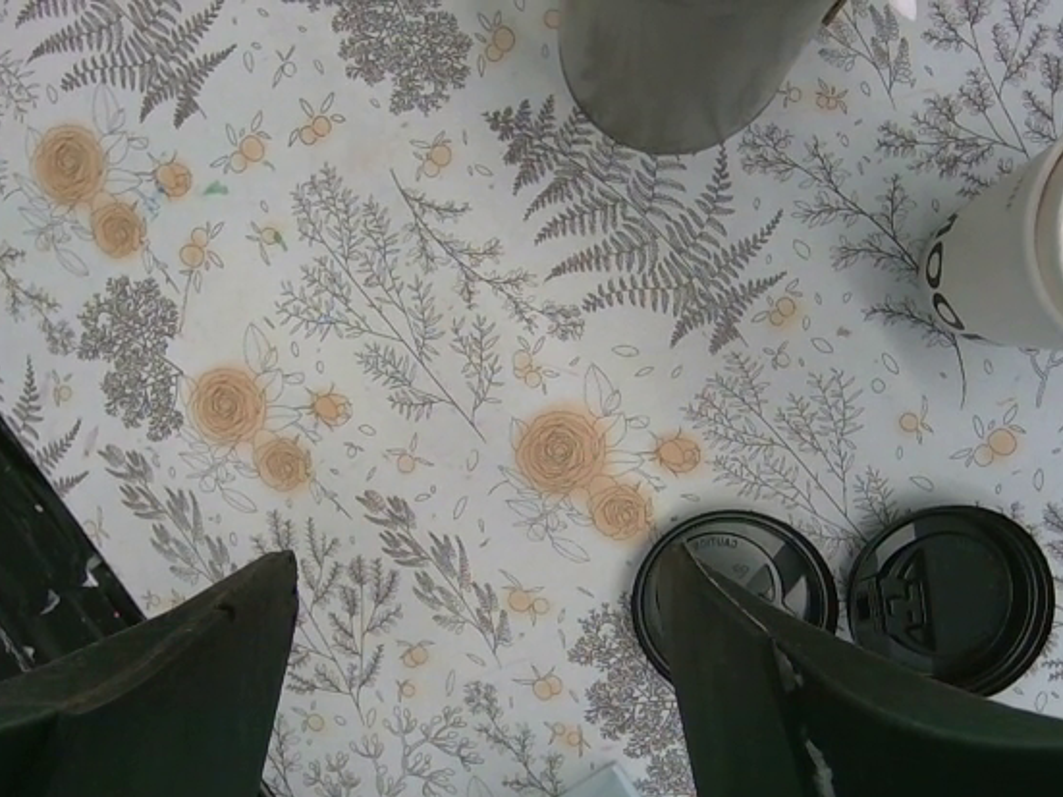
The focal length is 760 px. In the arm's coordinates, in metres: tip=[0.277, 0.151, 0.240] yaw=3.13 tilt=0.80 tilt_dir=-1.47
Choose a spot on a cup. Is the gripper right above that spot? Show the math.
Cup: at (1000, 269)
Where the gripper would land: (535, 474)
Offset right in the picture ≈ 0.165 m
Offset up in the picture ≈ 0.080 m
Picture right, in the arm's axes = (cos(yaw), sin(yaw)) = (cos(3.13), sin(3.13)) = (-1.000, 0.012)
Picture up, in the arm's axes = (-sin(yaw), cos(yaw)) = (-0.012, -1.000)
Move = offset right · picture right + offset up · picture up = 0.165 · (-1.000, 0.012) + 0.080 · (-0.012, -1.000) = (-0.166, -0.078) m
Target = tip + move = (0.277, 0.151) + (-0.166, -0.078) = (0.111, 0.073) m
Length of the move = √((-0.166)² + (-0.078)²) = 0.183 m
Lined up (within 0.02 m)? 0.183 ≥ 0.02, so no
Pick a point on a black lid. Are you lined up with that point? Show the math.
Black lid: at (953, 587)
Where the gripper would land: (535, 474)
Offset right in the picture ≈ 0.196 m
Offset up in the picture ≈ -0.051 m
Picture right, in the arm's axes = (cos(yaw), sin(yaw)) = (cos(3.13), sin(3.13)) = (-1.000, 0.012)
Picture up, in the arm's axes = (-sin(yaw), cos(yaw)) = (-0.012, -1.000)
Move = offset right · picture right + offset up · picture up = 0.196 · (-1.000, 0.012) + (-0.051) · (-0.012, -1.000) = (-0.195, 0.053) m
Target = tip + move = (0.277, 0.151) + (-0.195, 0.053) = (0.082, 0.204) m
Length of the move = √((-0.195)² + 0.053²) = 0.202 m
Lined up (within 0.02 m)? 0.202 ≥ 0.02, so no
